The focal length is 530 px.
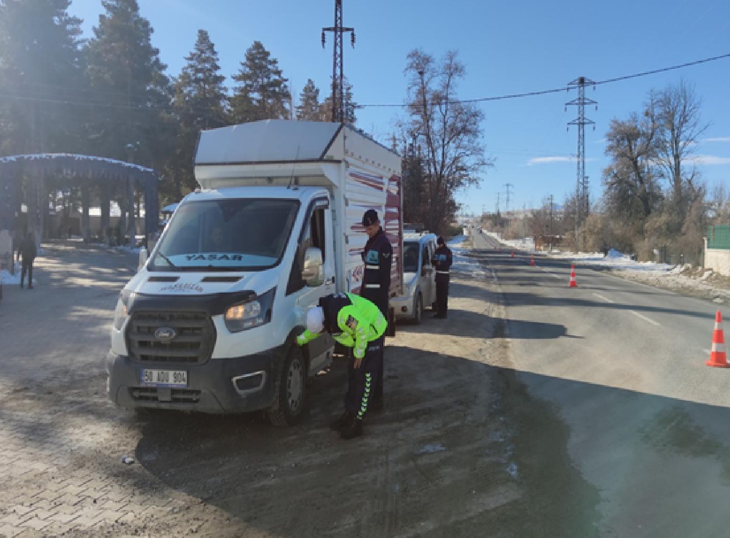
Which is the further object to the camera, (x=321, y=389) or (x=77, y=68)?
(x=77, y=68)

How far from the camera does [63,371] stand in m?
7.67

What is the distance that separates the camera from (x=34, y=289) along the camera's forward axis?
17.5 metres

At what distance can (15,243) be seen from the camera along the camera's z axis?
24442 mm

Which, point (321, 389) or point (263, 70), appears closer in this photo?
point (321, 389)

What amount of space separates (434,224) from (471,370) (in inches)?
967

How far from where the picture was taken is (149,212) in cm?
2582

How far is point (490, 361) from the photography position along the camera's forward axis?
28.0 ft

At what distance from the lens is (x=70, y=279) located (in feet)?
68.4

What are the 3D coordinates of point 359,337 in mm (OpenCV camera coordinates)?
(-57, 667, 5216)

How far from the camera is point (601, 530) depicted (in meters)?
3.68

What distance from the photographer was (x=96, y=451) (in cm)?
497

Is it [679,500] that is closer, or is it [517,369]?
[679,500]

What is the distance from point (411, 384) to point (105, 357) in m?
5.09

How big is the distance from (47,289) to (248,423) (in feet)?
49.2

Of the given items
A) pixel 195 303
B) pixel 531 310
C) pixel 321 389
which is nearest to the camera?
pixel 195 303

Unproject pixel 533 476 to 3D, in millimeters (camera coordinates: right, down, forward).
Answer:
(1395, 1717, 4465)

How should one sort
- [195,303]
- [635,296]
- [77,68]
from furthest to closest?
[77,68]
[635,296]
[195,303]

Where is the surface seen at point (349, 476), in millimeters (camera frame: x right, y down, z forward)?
(-132, 1718, 4449)

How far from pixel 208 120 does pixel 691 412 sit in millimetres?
40529

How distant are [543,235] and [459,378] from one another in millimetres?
70154

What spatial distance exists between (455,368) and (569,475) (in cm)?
355

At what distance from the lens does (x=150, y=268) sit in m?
5.61
